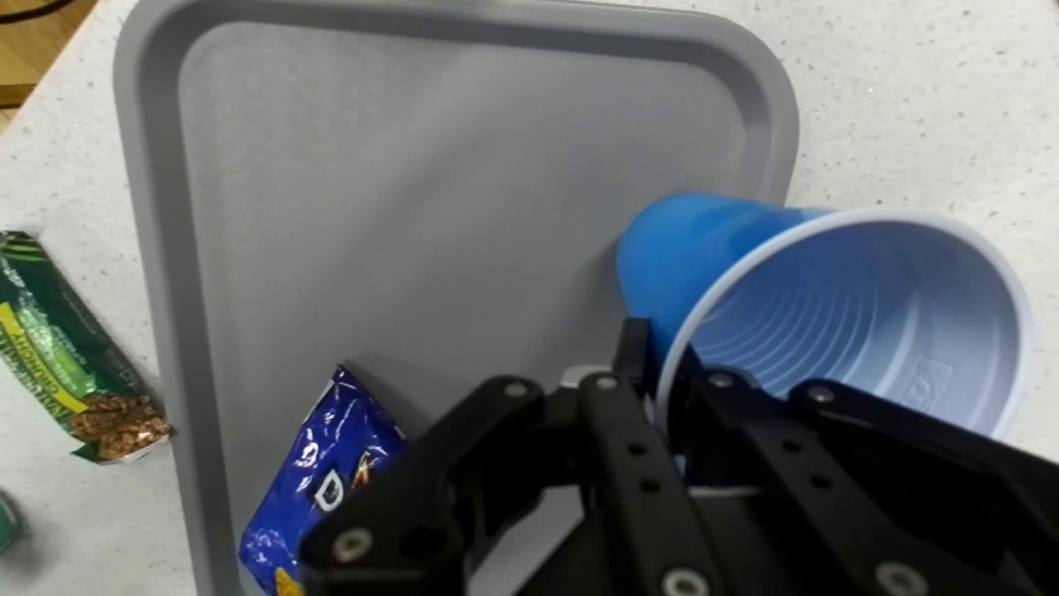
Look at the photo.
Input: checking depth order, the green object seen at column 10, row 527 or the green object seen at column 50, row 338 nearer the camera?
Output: green object seen at column 50, row 338
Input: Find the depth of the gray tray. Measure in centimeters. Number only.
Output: 29.7
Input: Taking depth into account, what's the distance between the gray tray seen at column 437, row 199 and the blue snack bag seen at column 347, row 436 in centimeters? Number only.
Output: 13.6
